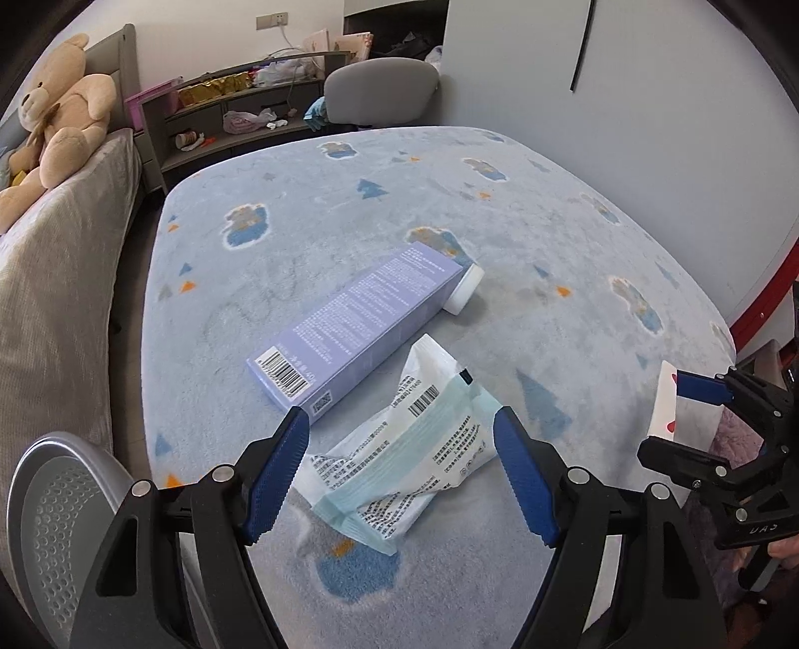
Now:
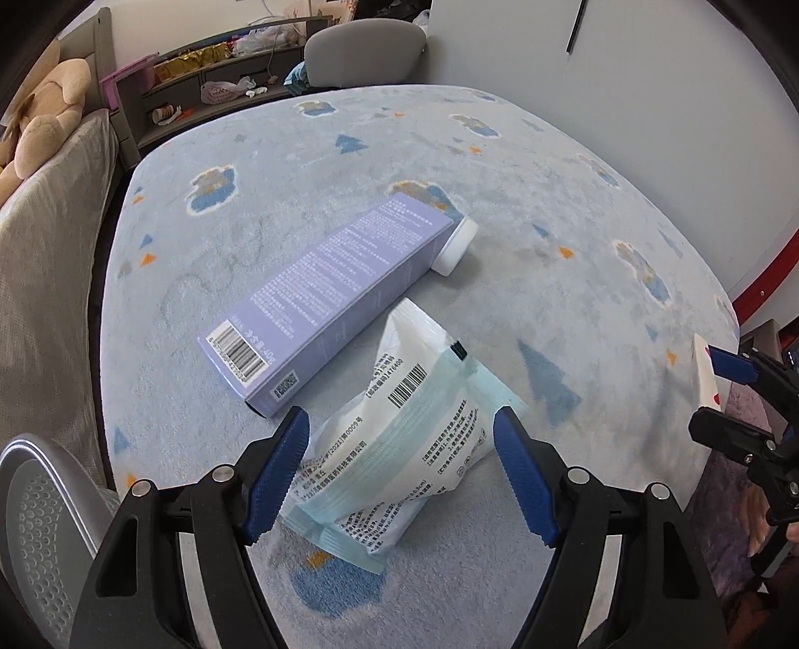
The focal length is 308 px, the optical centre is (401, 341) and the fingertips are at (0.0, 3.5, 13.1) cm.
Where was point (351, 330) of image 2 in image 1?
[376, 360]
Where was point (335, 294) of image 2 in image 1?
[364, 330]
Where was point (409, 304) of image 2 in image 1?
[427, 338]
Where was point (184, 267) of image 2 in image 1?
[224, 296]
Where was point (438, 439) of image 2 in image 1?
[446, 444]
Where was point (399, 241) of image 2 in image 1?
[417, 285]
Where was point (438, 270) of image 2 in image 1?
[449, 310]
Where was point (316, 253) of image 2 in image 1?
[348, 294]
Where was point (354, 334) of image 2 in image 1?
[378, 363]
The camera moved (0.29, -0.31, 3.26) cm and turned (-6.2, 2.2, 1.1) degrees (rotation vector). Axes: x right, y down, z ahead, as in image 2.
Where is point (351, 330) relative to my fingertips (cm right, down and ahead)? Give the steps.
Match in image 1: (376, 360)
Lens distortion: small
Without the rotation = (376, 360) rotated by (6.2, -2.2, -1.1) degrees = (364, 327)
Parallax in x = 364 − 351 = 13 px
Pixels from centre = 364 − 401 = -37 px
Depth = (focal length × move right − pixels from centre × move ahead) / parallax = (308 × 0.29 − (-37) × 3.26) / 13 = (89.32 − (-120.62)) / 13 = 209.94 / 13 = 16.1 cm
Right of the camera = (x − centre x) × depth / focal length = (351 − 401) × 16.1 / 308 = -2.6 cm
Down from the camera = (y − centre y) × depth / focal length = (330 − 341) × 16.1 / 308 = -0.6 cm
From the fingertips = (right, down, depth) − fingertips = (-2.6, -0.6, 16.1) − (0.0, 3.5, 13.1) = (-2.6, -4.1, 3.0) cm
Between the fingers? no
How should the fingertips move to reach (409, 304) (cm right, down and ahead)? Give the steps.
Match in image 1: (427, 338)
Lens distortion: small
Without the rotation = (427, 338) rotated by (6.2, -2.2, -1.1) degrees = (415, 304)
Parallax in x = 415 − 409 = 6 px, too small to triangulate
Estimated depth ≈ 13.7 cm
Right of the camera = (x − centre x) × depth / focal length = (409 − 401) × 13.7 / 308 = 0.4 cm
Down from the camera = (y − centre y) × depth / focal length = (304 − 341) × 13.7 / 308 = -1.6 cm
From the fingertips = (right, down, depth) − fingertips = (0.4, -1.6, 13.7) − (0.0, 3.5, 13.1) = (0.4, -5.1, 0.6) cm
Between the fingers? no
